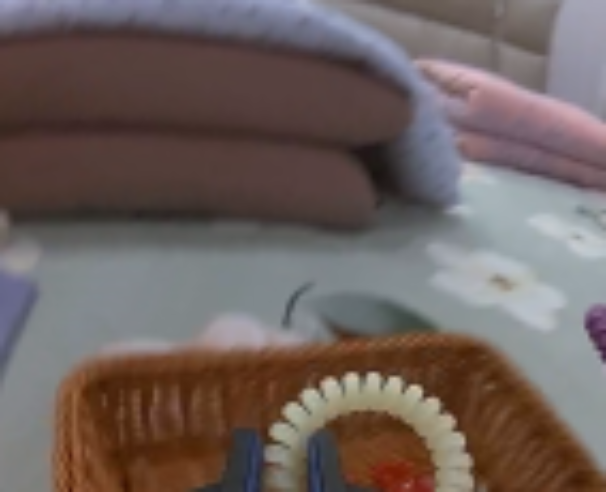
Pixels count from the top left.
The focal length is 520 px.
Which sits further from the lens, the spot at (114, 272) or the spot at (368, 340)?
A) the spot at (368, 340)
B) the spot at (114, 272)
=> B) the spot at (114, 272)
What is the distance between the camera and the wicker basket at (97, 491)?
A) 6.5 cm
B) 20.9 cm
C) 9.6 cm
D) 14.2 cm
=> B) 20.9 cm
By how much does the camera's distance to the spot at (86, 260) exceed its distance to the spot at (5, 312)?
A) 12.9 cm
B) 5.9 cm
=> A) 12.9 cm
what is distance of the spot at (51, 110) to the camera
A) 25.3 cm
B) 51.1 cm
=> B) 51.1 cm
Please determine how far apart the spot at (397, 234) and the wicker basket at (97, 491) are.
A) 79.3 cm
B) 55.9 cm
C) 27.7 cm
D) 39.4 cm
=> B) 55.9 cm
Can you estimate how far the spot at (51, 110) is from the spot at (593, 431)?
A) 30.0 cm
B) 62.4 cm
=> B) 62.4 cm
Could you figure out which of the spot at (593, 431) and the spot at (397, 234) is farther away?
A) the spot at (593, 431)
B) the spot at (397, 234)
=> B) the spot at (397, 234)
